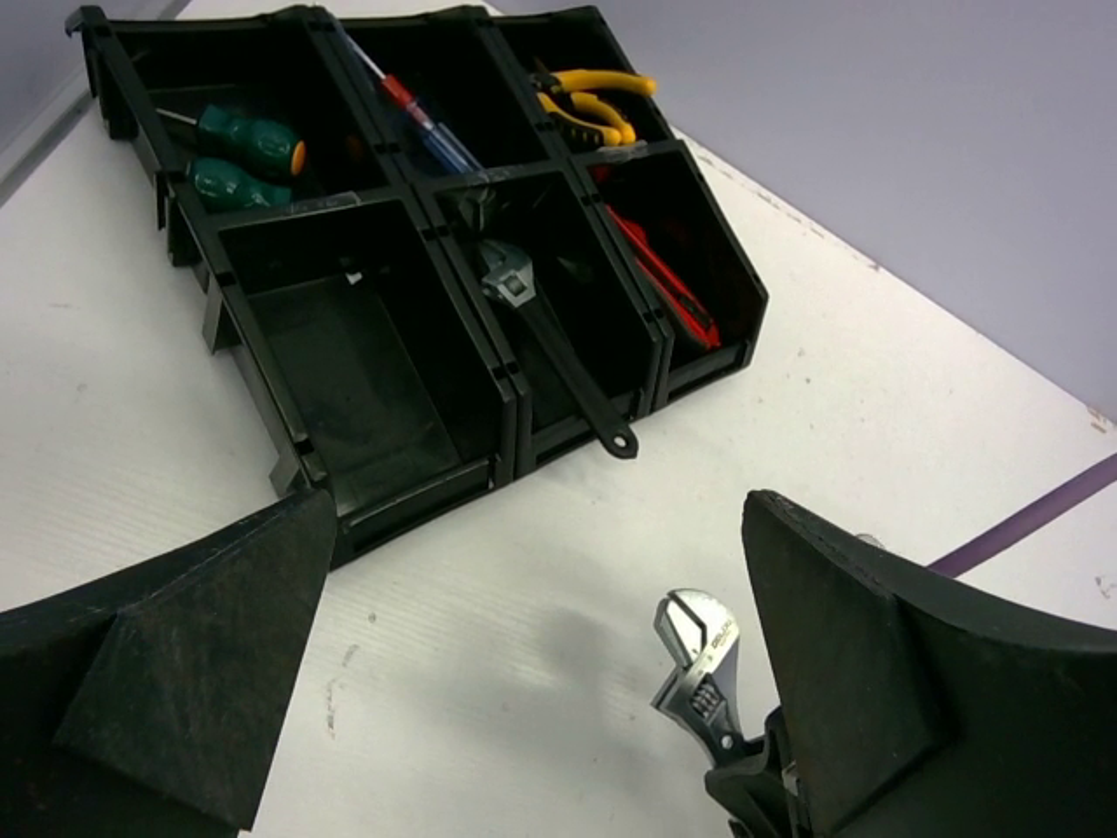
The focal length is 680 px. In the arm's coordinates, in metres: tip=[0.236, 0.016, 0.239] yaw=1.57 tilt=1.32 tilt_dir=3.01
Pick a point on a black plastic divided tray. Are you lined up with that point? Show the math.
Black plastic divided tray: at (405, 393)
Spot straight below the gripper: (332, 628)
Error right in the picture ≈ 0.026 m
Error up in the picture ≈ 0.143 m
Picture right, in the arm's axes = (cos(yaw), sin(yaw)) = (cos(1.57), sin(1.57)) = (0.001, 1.000)
Picture up, in the arm's axes = (-sin(yaw), cos(yaw)) = (-1.000, 0.001)
Move = error right × picture right + error up × picture up = 0.026 × (0.001, 1.000) + 0.143 × (-1.000, 0.001) = (-0.143, 0.026) m
Target = tip + move = (0.236, 0.016) + (-0.143, 0.026) = (0.093, 0.042) m
Distance to move = √((-0.143)² + 0.026²) = 0.145 m
Lined up (within 0.02 m)? 0.145 ≥ 0.02, so no
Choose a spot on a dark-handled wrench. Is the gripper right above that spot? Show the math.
Dark-handled wrench: at (510, 280)
Spot straight below the gripper: (332, 628)
Error right in the picture ≈ 0.084 m
Error up in the picture ≈ 0.231 m
Picture right, in the arm's axes = (cos(yaw), sin(yaw)) = (cos(1.57), sin(1.57)) = (0.001, 1.000)
Picture up, in the arm's axes = (-sin(yaw), cos(yaw)) = (-1.000, 0.001)
Move = error right × picture right + error up × picture up = 0.084 × (0.001, 1.000) + 0.231 × (-1.000, 0.001) = (-0.231, 0.084) m
Target = tip + move = (0.236, 0.016) + (-0.231, 0.084) = (0.005, 0.100) m
Distance to move = √((-0.231)² + 0.084²) = 0.246 m
Lined up (within 0.02 m)? 0.246 ≥ 0.02, so no
